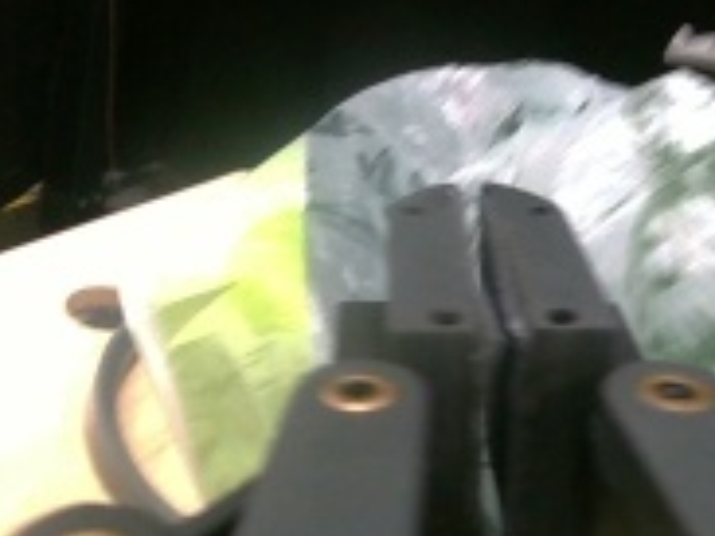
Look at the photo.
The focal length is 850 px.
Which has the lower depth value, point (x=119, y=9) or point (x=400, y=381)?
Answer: Point (x=400, y=381)
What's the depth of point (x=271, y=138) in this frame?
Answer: 1544 mm
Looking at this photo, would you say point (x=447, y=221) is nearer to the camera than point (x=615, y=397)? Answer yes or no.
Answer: No
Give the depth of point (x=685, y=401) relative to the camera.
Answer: 72 mm
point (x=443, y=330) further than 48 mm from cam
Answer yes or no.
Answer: Yes
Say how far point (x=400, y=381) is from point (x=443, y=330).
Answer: 9 mm
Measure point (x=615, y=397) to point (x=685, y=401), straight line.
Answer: 6 mm
